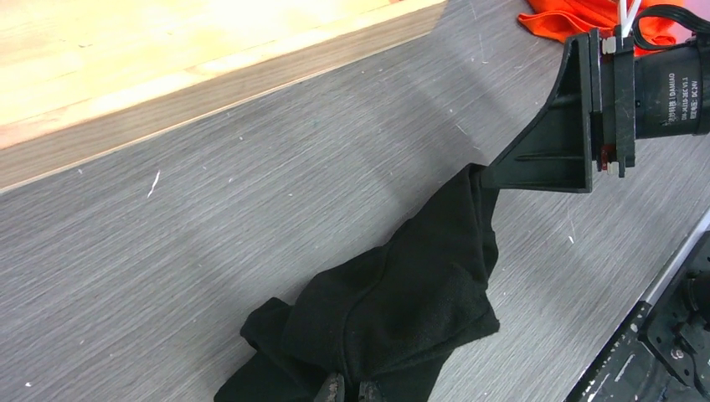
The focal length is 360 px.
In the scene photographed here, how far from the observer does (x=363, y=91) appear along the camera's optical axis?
0.24 m

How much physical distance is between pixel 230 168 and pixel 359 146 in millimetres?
79

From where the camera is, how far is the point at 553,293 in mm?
223

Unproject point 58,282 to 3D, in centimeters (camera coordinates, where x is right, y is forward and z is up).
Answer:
(-14.8, 17.8, -4.0)

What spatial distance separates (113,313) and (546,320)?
9.46 inches

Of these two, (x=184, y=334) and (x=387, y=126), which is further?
(x=387, y=126)

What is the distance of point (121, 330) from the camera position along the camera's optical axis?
0.18 m

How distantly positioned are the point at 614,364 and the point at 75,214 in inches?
12.06

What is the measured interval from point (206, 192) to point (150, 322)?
0.07 m

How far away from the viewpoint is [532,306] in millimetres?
218

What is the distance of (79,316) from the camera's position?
0.580 feet

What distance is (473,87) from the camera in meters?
0.26

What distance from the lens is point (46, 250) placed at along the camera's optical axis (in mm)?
181

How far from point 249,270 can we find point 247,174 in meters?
0.06

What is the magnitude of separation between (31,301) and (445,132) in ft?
0.82

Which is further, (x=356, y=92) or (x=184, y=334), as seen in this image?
(x=356, y=92)

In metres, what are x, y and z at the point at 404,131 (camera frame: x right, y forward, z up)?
(0.033, 0.240, 0.047)

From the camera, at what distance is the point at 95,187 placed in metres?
0.19

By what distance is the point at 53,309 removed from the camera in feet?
0.57

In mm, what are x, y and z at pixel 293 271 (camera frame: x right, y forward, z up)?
(-34, 203, -38)
